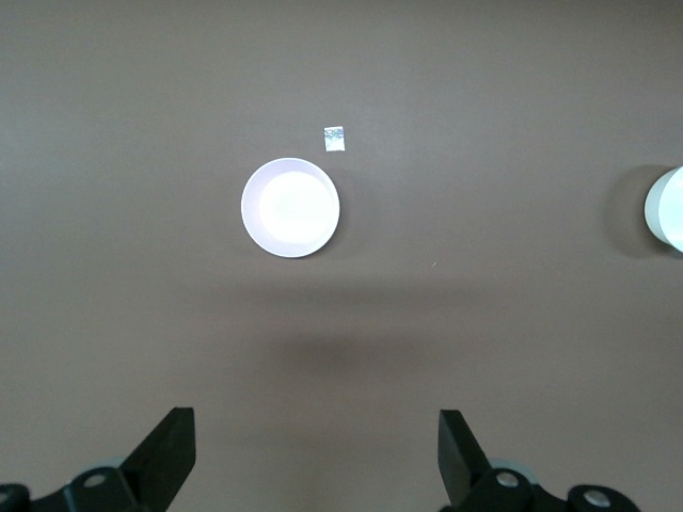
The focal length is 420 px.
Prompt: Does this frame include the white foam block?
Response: no

Prompt: Report the depth value at the small paper tag. Answer in a sentence.
Response: The estimated depth of the small paper tag from the camera is 528 millimeters.

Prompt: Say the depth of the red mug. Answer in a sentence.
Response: I can't answer that: there isn't a red mug in the photo.

Prompt: depth from camera for the surface at (177,409)
Answer in a sentence.
Response: The estimated depth of the surface at (177,409) from the camera is 145 millimeters.

